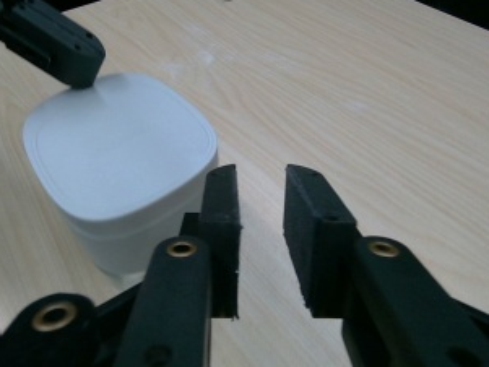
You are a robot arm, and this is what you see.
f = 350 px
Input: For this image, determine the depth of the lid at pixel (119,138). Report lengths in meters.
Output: Its depth is about 0.154 m.
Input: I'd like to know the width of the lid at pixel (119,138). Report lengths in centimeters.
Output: About 7.2 cm, judging by the image.
